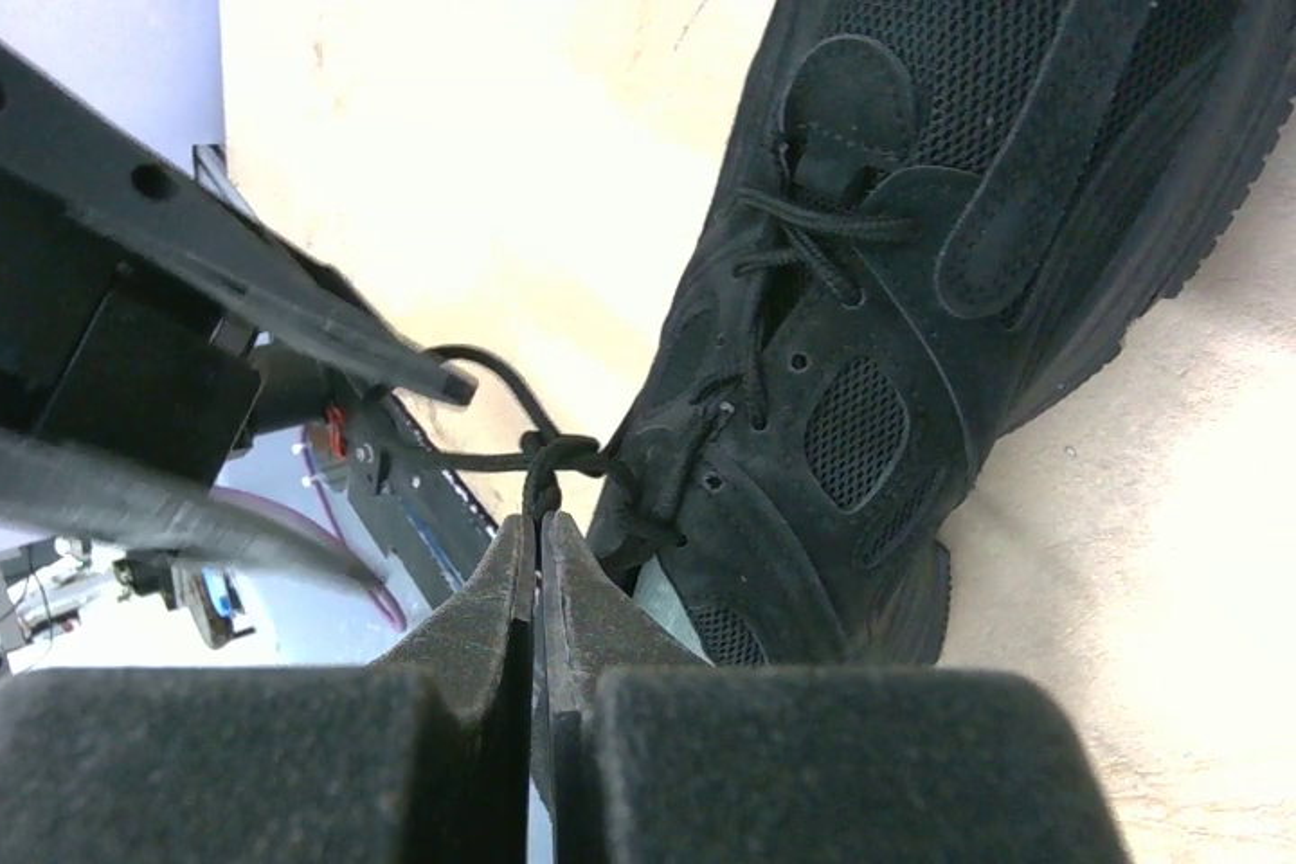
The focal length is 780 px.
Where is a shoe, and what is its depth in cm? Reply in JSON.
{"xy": [886, 305], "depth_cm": 14.5}
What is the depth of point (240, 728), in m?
0.032
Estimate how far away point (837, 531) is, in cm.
15.7
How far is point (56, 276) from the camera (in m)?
0.177
